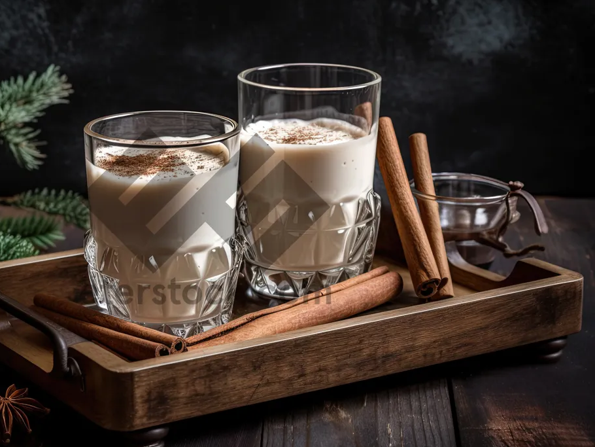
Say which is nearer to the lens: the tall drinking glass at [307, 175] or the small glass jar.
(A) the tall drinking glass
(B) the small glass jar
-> (A) the tall drinking glass
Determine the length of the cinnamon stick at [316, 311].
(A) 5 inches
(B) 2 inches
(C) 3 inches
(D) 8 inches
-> (A) 5 inches
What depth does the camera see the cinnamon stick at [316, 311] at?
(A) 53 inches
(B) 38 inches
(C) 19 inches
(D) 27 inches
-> (D) 27 inches
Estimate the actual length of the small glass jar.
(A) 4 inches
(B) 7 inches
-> (A) 4 inches
